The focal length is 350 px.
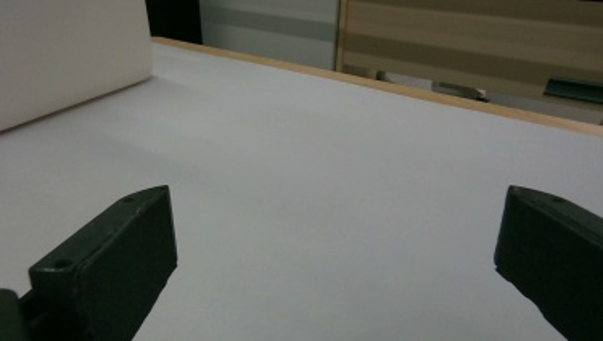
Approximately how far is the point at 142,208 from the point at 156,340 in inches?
4.34

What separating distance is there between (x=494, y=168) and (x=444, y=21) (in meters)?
1.197

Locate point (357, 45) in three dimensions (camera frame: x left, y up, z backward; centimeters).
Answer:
(-24.1, 53.3, -150.1)

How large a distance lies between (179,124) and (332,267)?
0.223m

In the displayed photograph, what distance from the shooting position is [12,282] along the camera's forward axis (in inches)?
7.08

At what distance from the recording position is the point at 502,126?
1.179ft

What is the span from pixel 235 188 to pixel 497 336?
0.181 metres

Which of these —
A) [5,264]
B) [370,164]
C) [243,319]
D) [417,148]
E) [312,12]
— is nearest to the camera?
[243,319]

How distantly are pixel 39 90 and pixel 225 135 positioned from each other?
180 mm

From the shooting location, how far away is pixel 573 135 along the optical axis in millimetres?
344

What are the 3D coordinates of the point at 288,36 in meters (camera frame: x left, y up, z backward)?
(0.058, 0.612, -1.602)

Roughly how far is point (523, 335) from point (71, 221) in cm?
26.2

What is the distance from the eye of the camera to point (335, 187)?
261mm

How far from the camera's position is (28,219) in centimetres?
22.1

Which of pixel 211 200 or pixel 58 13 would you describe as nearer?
pixel 211 200

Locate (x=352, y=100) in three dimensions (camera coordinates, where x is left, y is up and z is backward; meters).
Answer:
(-0.059, 0.081, -0.405)

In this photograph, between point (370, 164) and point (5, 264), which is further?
point (370, 164)

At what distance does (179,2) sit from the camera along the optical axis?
1521 mm

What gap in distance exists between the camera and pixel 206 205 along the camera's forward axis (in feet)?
0.784

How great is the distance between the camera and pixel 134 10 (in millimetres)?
388

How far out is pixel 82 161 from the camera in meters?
0.281

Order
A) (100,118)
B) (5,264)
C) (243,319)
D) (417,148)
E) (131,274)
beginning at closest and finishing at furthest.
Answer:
(131,274)
(243,319)
(5,264)
(417,148)
(100,118)

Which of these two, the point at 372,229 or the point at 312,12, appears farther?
the point at 312,12
